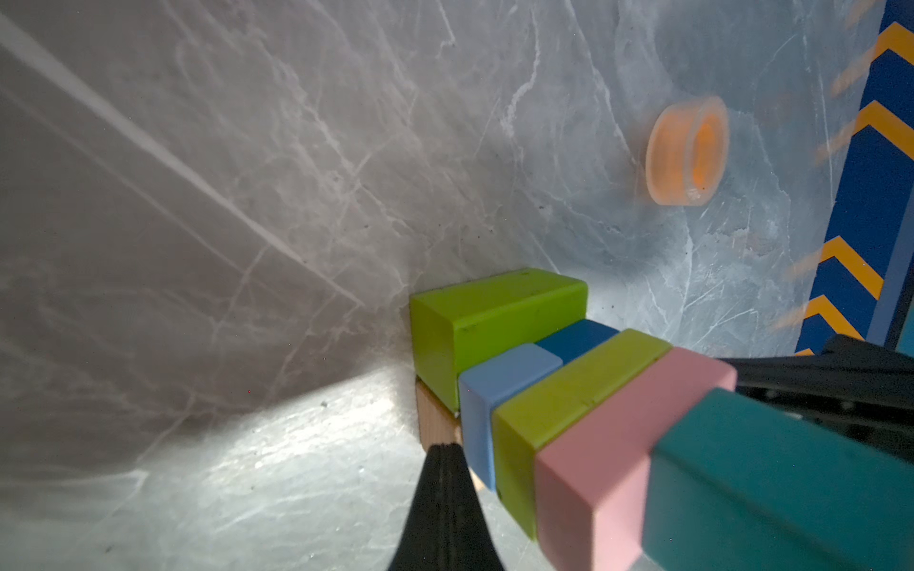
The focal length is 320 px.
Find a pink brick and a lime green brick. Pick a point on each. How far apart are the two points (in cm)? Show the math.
Pink brick: pixel (591, 470), depth ~ 6.3 cm
Lime green brick: pixel (538, 415), depth ~ 7.7 cm
Offset across the image ~ 0.8 cm
Depth offset = 7.7 - 6.3 = 1.4 cm
Total distance = sqrt(offset across the image**2 + depth offset**2) = sqrt(0.8**2 + 1.4**2) = 1.6 cm
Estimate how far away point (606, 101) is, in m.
0.149
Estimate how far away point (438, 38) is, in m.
0.103
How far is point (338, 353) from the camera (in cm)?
10.6
